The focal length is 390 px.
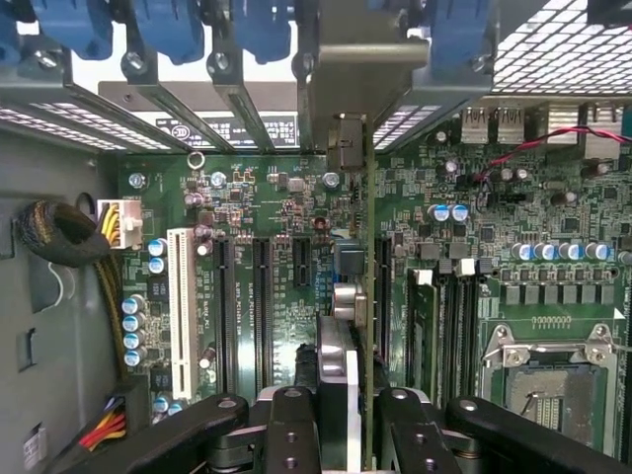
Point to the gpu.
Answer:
(348, 296)

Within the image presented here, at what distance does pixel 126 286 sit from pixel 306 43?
6.53 inches

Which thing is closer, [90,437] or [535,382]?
[90,437]

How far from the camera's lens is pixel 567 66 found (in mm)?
132

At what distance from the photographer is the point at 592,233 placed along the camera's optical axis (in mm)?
208

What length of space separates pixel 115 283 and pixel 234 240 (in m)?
0.065

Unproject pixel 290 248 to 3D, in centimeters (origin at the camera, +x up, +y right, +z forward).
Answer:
(-0.4, -1.3, 20.4)

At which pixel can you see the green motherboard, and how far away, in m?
[268, 197], 0.202 m

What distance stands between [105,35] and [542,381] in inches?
9.65

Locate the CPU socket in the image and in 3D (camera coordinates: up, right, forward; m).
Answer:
[548, 380], at (-0.076, 0.128, 0.211)

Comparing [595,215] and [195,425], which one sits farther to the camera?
[595,215]

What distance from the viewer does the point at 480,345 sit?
21.1 centimetres

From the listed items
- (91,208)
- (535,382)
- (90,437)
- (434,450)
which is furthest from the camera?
(535,382)

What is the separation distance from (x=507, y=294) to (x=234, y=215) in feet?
0.486

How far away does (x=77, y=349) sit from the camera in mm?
177

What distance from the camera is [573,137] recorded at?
17.5 centimetres

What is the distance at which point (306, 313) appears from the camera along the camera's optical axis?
207mm

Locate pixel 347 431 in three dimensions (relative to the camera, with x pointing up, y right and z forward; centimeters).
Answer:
(-5.3, 0.9, 10.8)

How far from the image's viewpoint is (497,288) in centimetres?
20.9

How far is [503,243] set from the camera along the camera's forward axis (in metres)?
0.207
